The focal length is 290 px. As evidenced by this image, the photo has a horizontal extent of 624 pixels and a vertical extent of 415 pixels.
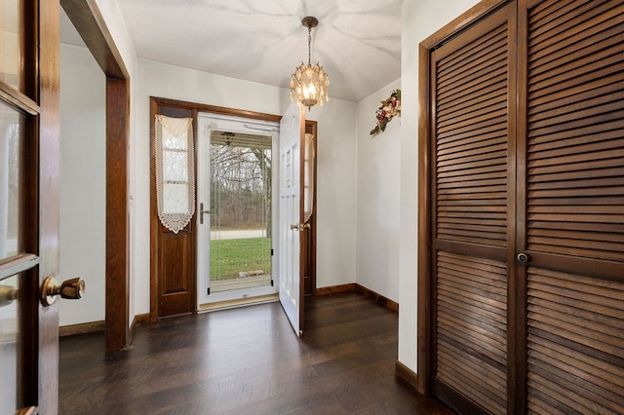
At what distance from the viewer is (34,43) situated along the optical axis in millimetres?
617

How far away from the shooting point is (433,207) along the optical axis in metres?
1.67

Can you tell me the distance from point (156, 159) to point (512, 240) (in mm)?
2874

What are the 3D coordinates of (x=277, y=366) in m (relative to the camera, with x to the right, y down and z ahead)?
(-0.24, 1.10, 1.98)

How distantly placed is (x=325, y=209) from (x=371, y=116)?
4.19 ft

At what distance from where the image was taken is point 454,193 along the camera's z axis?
5.06ft

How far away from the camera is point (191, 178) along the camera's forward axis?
2.89 metres

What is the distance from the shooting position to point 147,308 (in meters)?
2.73

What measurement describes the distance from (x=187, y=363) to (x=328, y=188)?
2339 mm

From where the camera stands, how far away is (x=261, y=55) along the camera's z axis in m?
2.59

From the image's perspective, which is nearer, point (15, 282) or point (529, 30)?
point (15, 282)

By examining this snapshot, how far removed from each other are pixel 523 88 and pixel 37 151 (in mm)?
1653

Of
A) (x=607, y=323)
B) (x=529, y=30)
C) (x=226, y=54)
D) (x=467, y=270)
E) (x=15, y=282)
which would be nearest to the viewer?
(x=15, y=282)

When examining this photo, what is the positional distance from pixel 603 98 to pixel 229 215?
3.07m

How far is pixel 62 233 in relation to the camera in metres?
2.40

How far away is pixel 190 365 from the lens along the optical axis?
1989 millimetres

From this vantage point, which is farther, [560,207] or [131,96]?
[131,96]

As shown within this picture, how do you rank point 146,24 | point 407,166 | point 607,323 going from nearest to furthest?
point 607,323 < point 407,166 < point 146,24

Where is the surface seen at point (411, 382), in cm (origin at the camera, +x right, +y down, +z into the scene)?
(62, 109, 177)

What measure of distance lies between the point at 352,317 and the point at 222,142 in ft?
7.67

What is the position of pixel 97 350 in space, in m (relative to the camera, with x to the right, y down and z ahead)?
(-1.65, 1.09, 2.19)

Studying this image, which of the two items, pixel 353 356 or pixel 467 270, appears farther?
pixel 353 356

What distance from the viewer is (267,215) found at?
3.46 m
